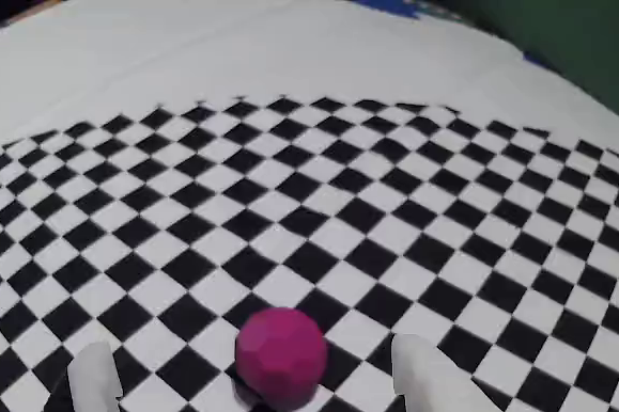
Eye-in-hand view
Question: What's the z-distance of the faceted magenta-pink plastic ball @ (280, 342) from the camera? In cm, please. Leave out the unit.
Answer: 19.9

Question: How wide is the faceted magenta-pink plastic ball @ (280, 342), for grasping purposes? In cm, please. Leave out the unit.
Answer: 3.2

